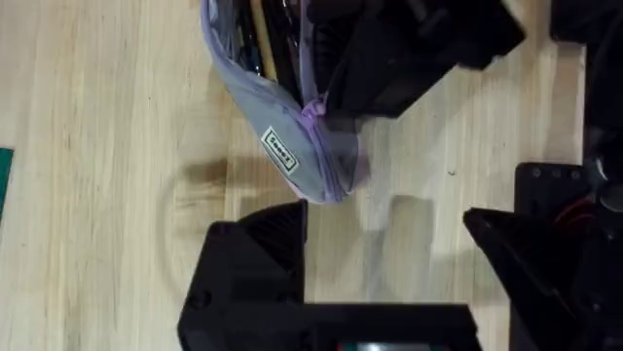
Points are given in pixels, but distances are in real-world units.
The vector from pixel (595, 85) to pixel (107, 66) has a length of 48.2 cm.
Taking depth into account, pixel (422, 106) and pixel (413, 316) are 29.3 cm apart.
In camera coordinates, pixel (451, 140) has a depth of 35.7 cm.
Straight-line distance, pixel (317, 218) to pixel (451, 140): 15.5 cm.
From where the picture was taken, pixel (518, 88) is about 36.3 cm away.
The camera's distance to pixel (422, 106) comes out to 35.5 cm.
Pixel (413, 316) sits 9.8 cm from the camera.
